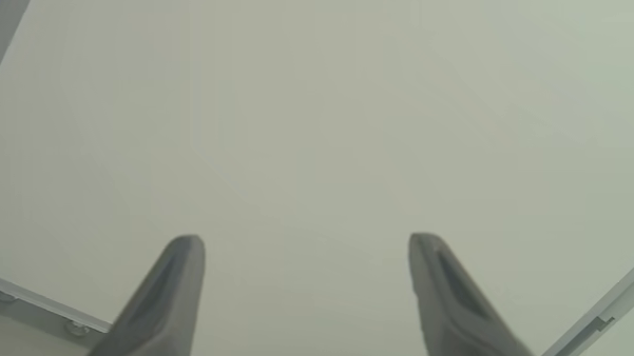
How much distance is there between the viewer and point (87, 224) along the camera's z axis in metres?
0.696

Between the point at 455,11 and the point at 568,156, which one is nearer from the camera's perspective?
the point at 455,11

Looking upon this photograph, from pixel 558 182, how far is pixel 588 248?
148 mm

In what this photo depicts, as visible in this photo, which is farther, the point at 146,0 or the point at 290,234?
the point at 290,234

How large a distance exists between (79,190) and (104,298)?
17.8 cm

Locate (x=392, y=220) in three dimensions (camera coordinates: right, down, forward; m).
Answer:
(0.113, 0.064, 0.759)

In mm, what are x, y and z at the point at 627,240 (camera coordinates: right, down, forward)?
(511, 104, 836)

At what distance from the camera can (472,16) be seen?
0.651m

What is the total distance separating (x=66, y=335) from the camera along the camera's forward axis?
0.805 meters

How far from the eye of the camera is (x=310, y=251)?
76.2 centimetres

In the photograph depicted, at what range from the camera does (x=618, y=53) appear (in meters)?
0.694

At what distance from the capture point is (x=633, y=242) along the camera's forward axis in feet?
2.754

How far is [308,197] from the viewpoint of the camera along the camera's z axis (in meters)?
0.723

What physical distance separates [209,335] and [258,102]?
38.3 cm

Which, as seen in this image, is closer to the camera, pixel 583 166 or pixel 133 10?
pixel 133 10

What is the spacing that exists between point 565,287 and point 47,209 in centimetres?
81.7

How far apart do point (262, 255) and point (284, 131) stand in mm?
194

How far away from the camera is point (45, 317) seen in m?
0.808

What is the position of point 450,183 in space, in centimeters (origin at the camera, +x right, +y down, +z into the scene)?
(19.4, 0.9, 74.7)

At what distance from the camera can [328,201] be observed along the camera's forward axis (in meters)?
0.731

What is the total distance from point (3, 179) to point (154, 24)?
0.932 feet
